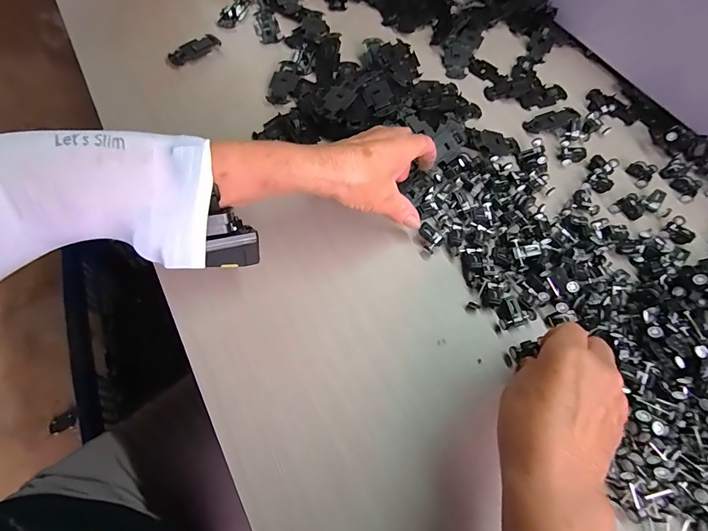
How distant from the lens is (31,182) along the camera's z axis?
239 millimetres

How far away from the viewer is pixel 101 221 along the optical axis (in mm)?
263

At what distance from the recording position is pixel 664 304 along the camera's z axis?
33.8cm

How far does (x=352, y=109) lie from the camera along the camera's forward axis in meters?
0.418

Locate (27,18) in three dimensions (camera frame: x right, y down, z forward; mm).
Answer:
(-1308, -993, 1566)

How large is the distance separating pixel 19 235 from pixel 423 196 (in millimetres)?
320

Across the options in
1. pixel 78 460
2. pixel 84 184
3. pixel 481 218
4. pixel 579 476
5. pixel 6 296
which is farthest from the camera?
pixel 6 296

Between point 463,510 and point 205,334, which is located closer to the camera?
point 463,510

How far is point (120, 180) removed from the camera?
25.6 centimetres

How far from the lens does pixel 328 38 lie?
1.581 feet

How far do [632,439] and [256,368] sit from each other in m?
0.299

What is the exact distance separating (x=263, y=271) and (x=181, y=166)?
115 mm

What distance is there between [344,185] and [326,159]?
0.94 inches

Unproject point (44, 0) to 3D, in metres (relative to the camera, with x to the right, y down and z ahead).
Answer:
(-1.204, -1.032, 1.519)

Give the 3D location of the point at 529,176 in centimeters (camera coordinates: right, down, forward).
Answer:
(18.3, -9.3, 40.8)

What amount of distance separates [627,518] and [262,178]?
0.358 meters

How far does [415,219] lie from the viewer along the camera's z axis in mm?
362

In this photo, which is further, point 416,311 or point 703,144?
point 703,144

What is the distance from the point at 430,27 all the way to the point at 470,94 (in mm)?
132

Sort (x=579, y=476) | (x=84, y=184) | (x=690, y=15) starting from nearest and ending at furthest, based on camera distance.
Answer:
1. (x=579, y=476)
2. (x=84, y=184)
3. (x=690, y=15)

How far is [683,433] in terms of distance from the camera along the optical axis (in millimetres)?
302

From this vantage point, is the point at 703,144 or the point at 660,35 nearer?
the point at 703,144

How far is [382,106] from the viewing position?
41.7 cm
